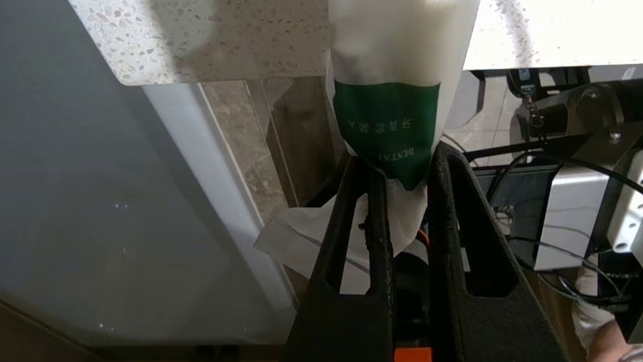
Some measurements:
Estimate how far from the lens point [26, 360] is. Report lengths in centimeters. About 125.2 cm from the camera.
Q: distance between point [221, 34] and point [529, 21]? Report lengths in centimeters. Approximately 17.4 cm.
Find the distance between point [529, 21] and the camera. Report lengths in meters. Estimated at 0.240 m.
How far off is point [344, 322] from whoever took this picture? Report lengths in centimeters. Somewhere near 8.0 cm.
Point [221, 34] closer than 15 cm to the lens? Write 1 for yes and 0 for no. 0
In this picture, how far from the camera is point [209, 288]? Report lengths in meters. Close to 1.095 m.
